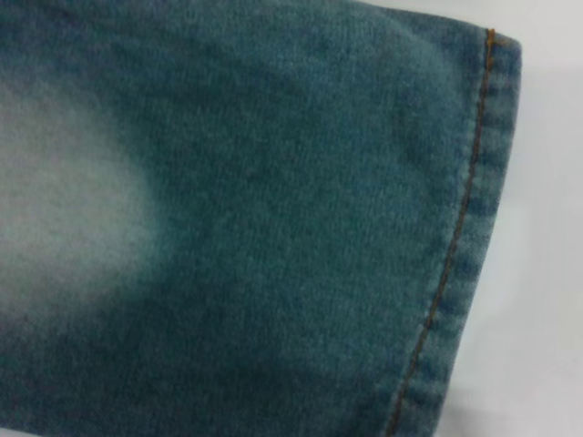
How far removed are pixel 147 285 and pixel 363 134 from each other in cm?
10.4

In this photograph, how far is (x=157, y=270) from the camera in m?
0.212

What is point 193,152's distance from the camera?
222 mm

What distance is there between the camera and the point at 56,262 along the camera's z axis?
211 millimetres

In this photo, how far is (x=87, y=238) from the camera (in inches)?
8.41

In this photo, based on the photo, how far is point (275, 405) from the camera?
0.673 ft

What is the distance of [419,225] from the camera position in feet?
0.713

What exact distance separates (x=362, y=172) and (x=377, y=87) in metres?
0.036

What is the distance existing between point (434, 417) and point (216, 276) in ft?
0.319

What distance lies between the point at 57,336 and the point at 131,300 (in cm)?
2.9

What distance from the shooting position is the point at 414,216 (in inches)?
8.58

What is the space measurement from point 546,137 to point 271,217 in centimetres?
11.8

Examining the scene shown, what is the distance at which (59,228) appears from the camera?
0.704 feet

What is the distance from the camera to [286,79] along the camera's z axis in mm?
223

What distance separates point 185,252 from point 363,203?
0.073 meters

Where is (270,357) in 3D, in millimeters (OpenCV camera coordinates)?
(-10, 51, 206)

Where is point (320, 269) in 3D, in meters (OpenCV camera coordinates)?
(0.009, 0.019, 0.214)

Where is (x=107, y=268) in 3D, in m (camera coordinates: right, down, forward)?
(-0.073, 0.018, 0.212)
